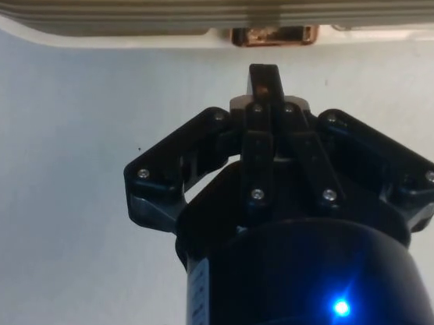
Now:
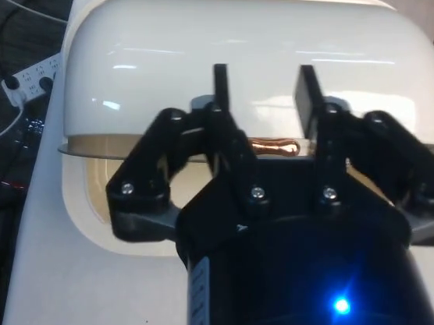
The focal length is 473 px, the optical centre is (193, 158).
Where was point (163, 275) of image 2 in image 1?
[155, 83]
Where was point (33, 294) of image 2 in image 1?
out of view
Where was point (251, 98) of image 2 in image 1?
out of view
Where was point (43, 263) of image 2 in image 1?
out of view
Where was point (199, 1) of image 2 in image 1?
out of view
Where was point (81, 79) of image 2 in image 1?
out of view
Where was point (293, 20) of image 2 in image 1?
out of view
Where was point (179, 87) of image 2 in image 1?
out of view
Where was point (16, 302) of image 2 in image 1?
out of view
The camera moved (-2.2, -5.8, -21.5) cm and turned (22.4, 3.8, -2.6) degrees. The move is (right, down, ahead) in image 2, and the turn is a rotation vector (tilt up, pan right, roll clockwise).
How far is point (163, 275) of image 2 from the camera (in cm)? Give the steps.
Same point in image 1: (155, 83)
Lens distortion: small
Corrected for the turn = (155, 83) rotated by (-22.4, -3.8, 2.6) degrees = (121, 268)
Shift in x = 121 - 163 = -42 px
Pixels from centre = 121 - 193 = -72 px
Depth = (focal length * move right - pixels from centre * move ahead) / shift = (473 * (-2.2) - (-72) * (-21.5)) / (-42) = (-1040.6 - 1548) / (-42) = -2588.6 / (-42) = 61.6 cm
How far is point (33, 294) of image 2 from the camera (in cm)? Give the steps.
Same point in image 1: out of view, so can't triangulate
Depth ≈ 61.5 cm
